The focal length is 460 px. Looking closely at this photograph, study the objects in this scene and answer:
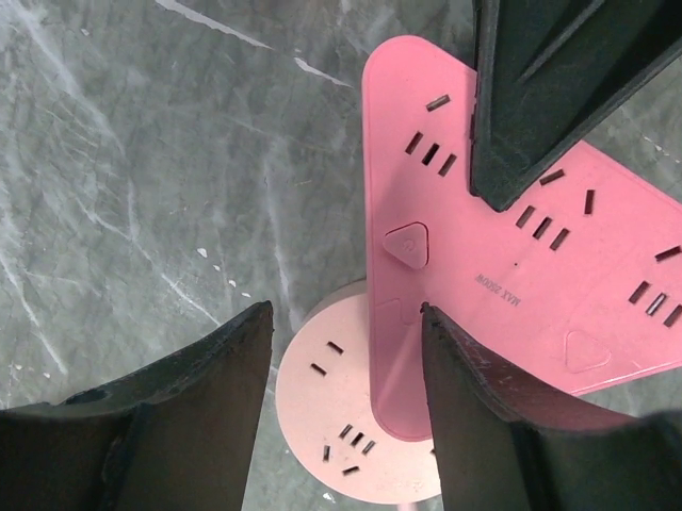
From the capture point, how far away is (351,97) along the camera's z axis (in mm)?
211

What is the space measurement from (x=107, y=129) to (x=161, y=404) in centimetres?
19.5

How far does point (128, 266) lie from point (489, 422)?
21.4cm

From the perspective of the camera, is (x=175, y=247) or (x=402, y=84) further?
(x=175, y=247)

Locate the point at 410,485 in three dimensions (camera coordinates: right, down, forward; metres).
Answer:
(0.032, 0.105, 0.207)

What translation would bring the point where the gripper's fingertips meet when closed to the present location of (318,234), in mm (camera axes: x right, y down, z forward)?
(-12, -28, 73)

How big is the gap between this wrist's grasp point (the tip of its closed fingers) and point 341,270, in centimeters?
7.5

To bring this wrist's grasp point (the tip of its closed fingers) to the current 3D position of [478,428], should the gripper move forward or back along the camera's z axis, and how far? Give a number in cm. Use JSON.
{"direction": "back", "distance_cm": 7.8}

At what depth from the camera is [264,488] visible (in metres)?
0.247

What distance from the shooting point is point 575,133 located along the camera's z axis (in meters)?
0.126

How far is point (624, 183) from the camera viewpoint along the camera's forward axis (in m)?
0.136

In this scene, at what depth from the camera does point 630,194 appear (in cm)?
13.6

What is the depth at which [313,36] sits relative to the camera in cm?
20.9

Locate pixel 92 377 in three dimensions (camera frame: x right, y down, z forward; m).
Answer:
(-0.131, 0.065, 0.248)

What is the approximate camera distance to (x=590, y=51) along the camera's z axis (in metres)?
0.121

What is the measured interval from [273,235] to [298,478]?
0.130 metres

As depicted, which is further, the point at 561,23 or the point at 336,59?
the point at 336,59

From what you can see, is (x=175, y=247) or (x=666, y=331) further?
(x=175, y=247)

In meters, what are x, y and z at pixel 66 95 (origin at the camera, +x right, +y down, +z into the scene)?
(-0.131, -0.077, 0.226)

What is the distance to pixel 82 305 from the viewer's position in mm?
242

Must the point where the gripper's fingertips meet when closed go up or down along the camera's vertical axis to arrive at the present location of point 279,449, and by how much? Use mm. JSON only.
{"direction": "down", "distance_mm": 84}

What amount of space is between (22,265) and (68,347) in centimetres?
4.8

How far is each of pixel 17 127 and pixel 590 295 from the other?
0.265 m

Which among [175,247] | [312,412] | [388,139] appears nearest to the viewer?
[388,139]

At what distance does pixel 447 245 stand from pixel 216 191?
0.125 meters

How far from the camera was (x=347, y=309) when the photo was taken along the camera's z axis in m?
0.195

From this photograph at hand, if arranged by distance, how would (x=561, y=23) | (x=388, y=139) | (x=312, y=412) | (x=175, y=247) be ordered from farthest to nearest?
(x=175, y=247)
(x=312, y=412)
(x=388, y=139)
(x=561, y=23)
